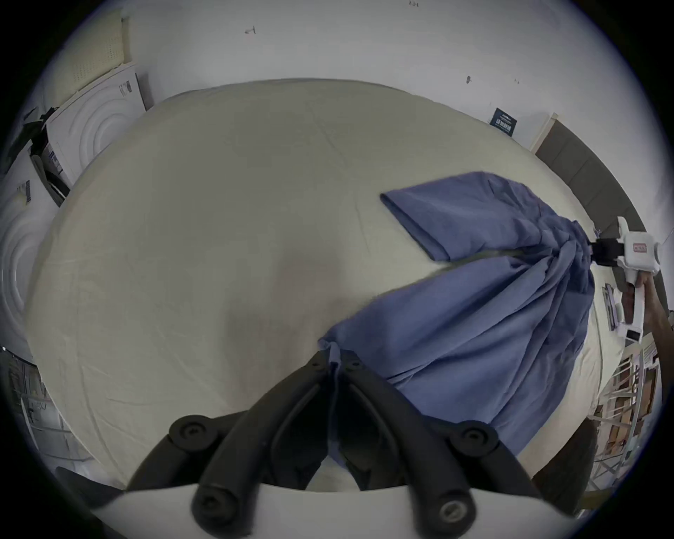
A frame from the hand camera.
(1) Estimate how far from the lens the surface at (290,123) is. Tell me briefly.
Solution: Relative to the camera, the surface at (290,123) sits at a depth of 276 millimeters.
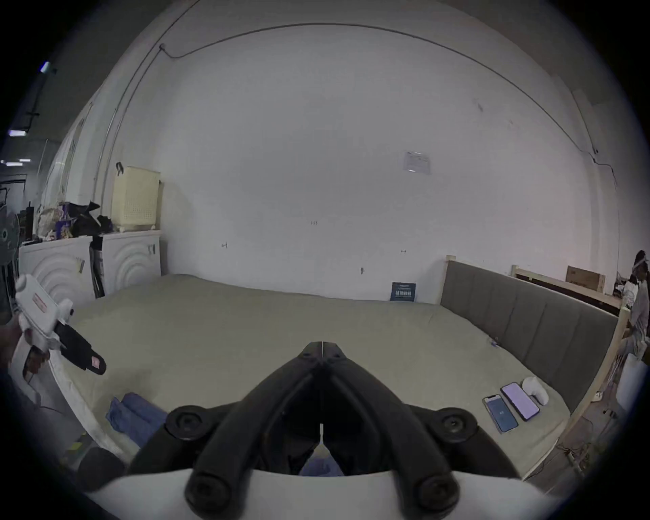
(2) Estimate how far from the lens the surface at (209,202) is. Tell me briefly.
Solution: Relative to the camera, the surface at (209,202) sits at a depth of 1230 millimeters.
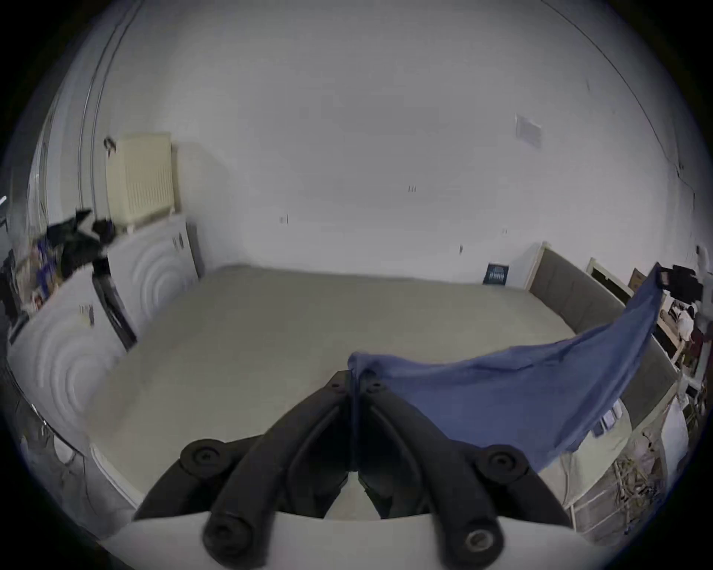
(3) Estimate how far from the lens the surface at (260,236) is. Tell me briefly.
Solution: Relative to the camera, the surface at (260,236) sits at a depth of 1079 millimeters.
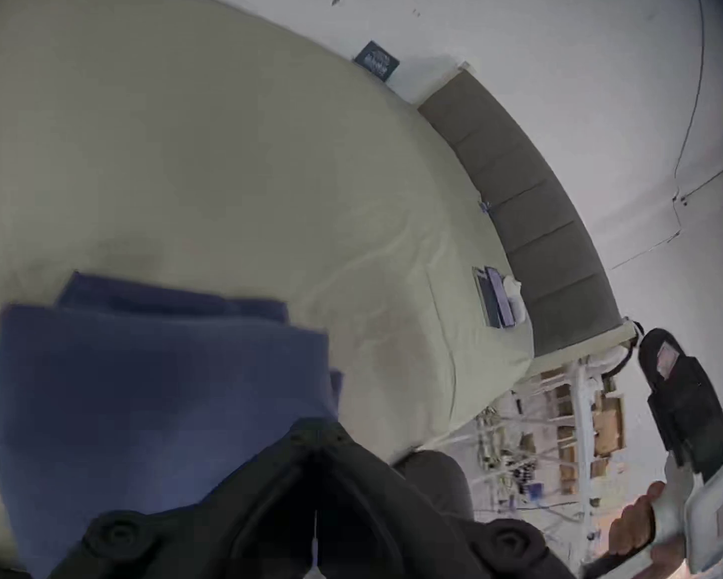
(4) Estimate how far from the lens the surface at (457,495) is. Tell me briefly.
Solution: Relative to the camera, the surface at (457,495) sits at a depth of 265 millimeters.
